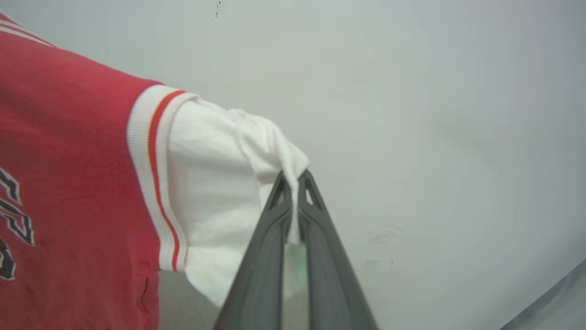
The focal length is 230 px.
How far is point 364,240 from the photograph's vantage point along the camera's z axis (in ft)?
2.200

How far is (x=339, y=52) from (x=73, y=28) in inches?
28.51

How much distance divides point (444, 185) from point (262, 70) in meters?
0.564

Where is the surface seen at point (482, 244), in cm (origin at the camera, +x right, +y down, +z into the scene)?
(55.3, 23.5, 62.4)

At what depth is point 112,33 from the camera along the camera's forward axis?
1.870 feet

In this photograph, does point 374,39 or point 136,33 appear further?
point 136,33

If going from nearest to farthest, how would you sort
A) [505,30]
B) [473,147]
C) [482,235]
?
[505,30] → [473,147] → [482,235]

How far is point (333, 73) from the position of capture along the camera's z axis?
0.534m

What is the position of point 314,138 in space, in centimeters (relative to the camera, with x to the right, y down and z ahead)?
(6.1, -6.4, 59.1)

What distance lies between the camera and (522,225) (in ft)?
1.930

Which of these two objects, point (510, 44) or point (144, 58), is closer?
point (510, 44)

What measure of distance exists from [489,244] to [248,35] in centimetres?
87.0

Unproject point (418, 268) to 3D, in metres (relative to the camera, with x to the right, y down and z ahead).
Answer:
(0.393, 0.329, 0.680)

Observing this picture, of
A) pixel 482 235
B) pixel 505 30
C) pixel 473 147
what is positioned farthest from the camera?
pixel 482 235

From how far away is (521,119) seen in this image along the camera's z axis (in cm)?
50.3

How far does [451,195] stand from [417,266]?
0.254m

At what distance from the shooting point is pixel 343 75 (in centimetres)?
53.3

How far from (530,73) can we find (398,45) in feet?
0.879

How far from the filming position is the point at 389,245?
666 millimetres

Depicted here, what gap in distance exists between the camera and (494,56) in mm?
470

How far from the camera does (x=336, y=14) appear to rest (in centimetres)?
49.2

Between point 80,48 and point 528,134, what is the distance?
3.916 ft
